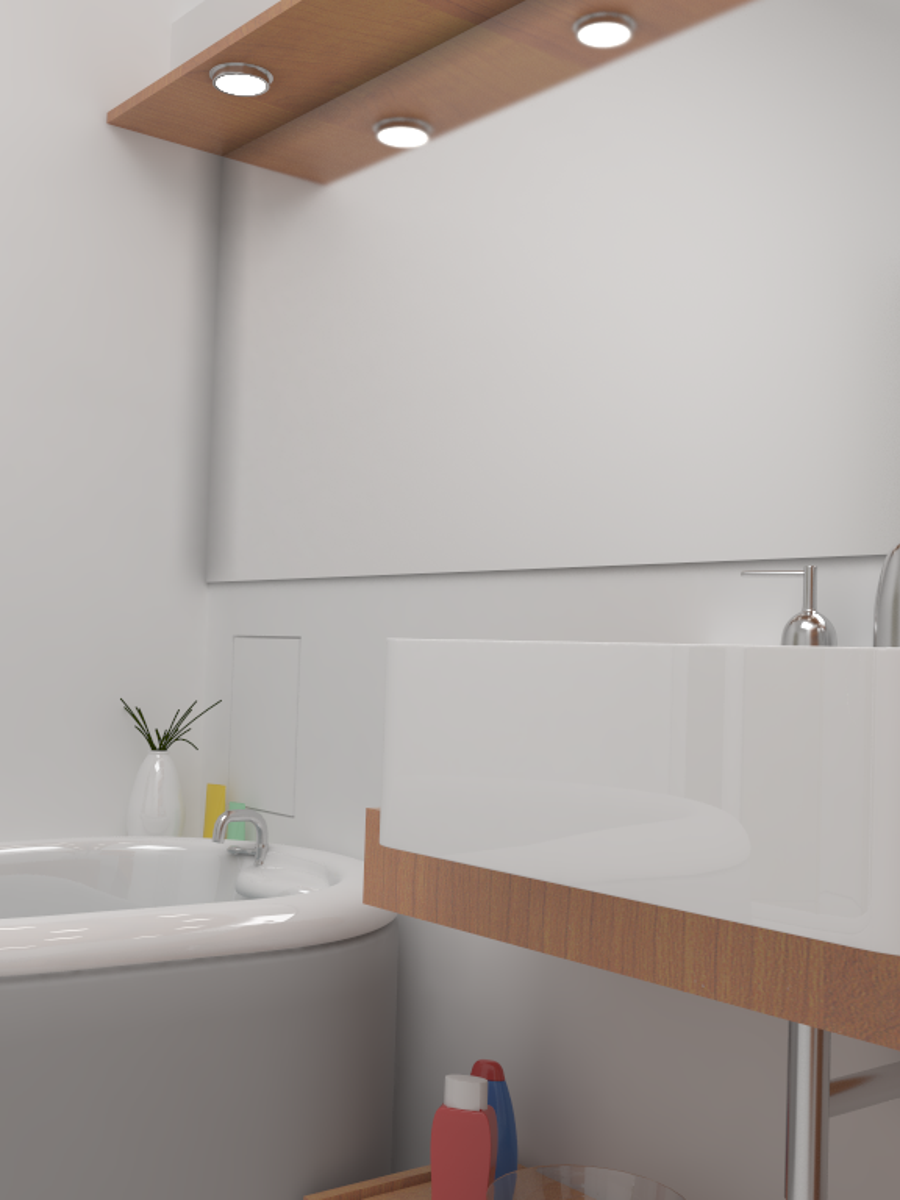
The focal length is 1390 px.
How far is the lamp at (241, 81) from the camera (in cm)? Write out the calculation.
Opposite edges: (210, 78), (273, 78)
Real size ≈ 11.2 cm
Size in pixels = 273 − 210 = 63 px
Depth = focal length × real size ÷ size in pixels = 1390 × 11.2 ÷ 63 = 247.1 cm
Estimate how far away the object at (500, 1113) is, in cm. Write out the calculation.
Opposite edges: (486, 1059), (507, 1174)
Real size ≈ 16.1 cm
Size in pixels = √((507 − 486)² + (1174 − 1059)²) = 117 px
Depth = focal length × real size ÷ size in pixels = 1390 × 16.1 ÷ 117 = 191.3 cm
